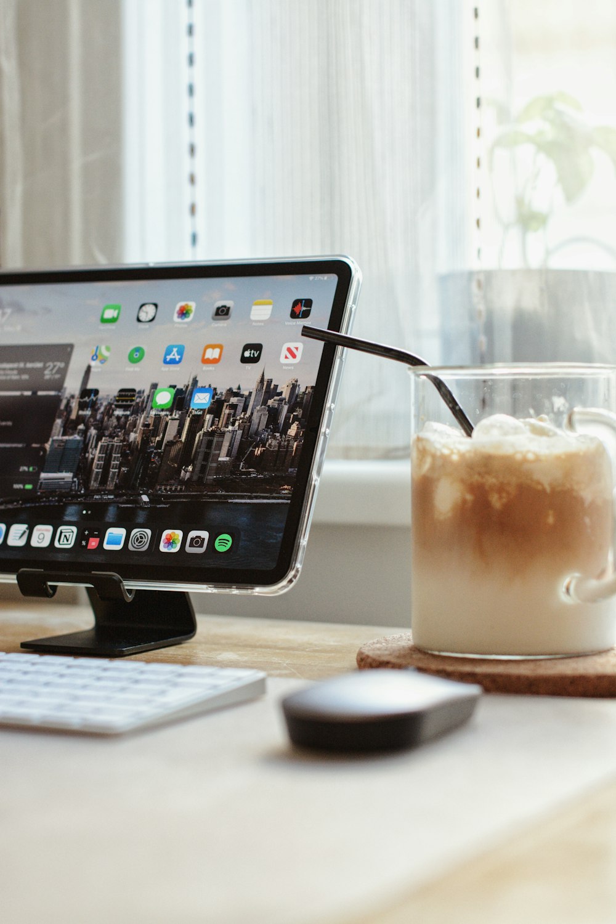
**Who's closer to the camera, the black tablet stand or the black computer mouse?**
the black computer mouse

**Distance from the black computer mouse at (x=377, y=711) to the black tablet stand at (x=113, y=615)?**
roughly 30 centimetres

